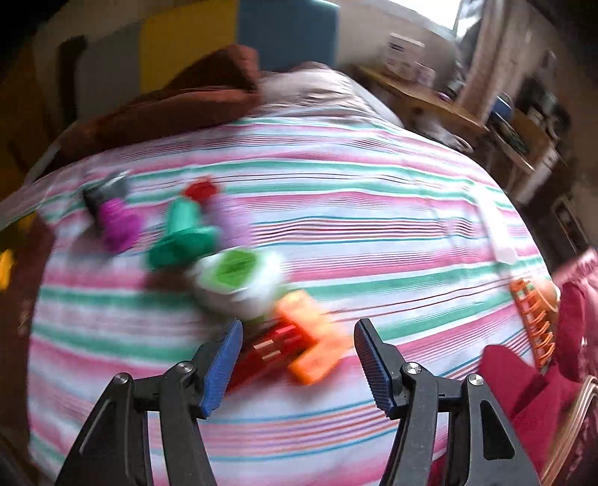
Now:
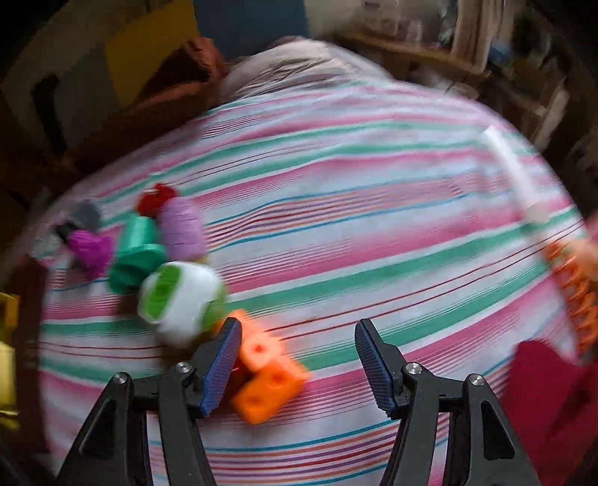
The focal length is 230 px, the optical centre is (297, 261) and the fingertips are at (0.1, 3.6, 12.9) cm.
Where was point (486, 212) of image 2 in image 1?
[467, 250]
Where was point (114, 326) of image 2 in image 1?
[142, 300]
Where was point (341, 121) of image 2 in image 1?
[363, 160]
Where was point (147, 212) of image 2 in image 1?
[193, 200]
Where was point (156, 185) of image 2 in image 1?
[204, 178]
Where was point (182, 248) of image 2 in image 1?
[230, 239]
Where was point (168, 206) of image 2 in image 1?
[214, 199]
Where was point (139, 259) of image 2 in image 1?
[190, 241]
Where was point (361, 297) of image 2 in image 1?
[374, 299]
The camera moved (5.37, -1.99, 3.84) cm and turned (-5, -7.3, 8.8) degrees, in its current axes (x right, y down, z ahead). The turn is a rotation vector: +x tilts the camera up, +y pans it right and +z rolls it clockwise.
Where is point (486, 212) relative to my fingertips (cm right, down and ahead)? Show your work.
Match in image 1: (467, 250)
Lens distortion: too large to triangulate
Estimated depth ≈ 16.7 cm
Right of the camera ≈ 18.6 cm
Down from the camera ≈ -4.8 cm
From the fingertips = (right, down, depth) - fingertips = (18.6, -4.8, 16.7) - (0.1, 3.6, 12.9) = (18.5, -8.4, 3.8) cm
Between the fingers? no
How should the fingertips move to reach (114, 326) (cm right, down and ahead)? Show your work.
Match in image 1: (142, 300)
Lens distortion: too large to triangulate
Estimated depth ≈ 15.2 cm
Right of the camera ≈ -16.5 cm
Down from the camera ≈ 5.9 cm
From the fingertips = (right, down, depth) - fingertips = (-16.5, 5.9, 15.2) - (0.1, 3.6, 12.9) = (-16.6, 2.3, 2.3) cm
Between the fingers? no
